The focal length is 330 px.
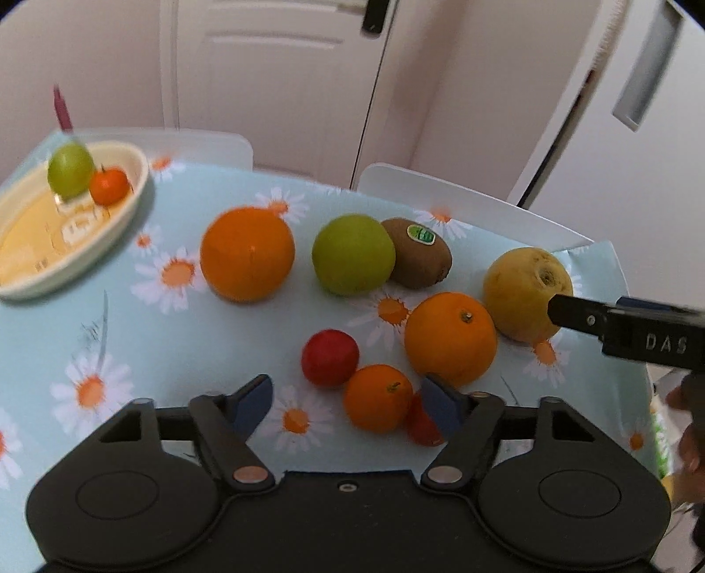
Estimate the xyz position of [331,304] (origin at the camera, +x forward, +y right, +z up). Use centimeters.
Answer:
(22.3, -1.2, 0.0)

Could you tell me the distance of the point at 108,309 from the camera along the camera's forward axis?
0.604 feet

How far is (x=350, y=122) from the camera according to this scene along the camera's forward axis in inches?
41.65

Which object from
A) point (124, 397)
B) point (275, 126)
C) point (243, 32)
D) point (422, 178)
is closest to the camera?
point (124, 397)

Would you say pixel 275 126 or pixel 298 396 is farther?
pixel 275 126

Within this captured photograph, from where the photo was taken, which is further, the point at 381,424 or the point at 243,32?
the point at 243,32

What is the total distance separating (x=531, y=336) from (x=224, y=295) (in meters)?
0.216

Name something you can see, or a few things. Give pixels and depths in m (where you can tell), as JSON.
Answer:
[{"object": "kiwi", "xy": [419, 254], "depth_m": 0.222}, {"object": "small orange fruit", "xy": [109, 186], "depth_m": 0.219}, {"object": "green fruit", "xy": [71, 170]}, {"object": "red fruit", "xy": [329, 357], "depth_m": 0.172}, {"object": "yellow pear", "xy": [527, 293], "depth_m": 0.202}, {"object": "cream bowl", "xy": [110, 238], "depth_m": 0.195}]

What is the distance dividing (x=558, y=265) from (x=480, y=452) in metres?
0.202

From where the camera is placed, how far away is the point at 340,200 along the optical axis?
0.290 metres

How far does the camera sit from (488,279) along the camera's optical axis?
23.4cm

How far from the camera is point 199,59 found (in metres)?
0.866

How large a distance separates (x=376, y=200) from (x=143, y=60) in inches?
46.44

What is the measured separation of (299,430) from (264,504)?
121 mm

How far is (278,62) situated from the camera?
88.9 centimetres

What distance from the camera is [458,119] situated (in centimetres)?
61.6

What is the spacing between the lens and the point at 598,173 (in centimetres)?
29.6

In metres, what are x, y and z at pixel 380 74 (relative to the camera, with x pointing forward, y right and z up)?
(0.895, 0.104, 0.766)
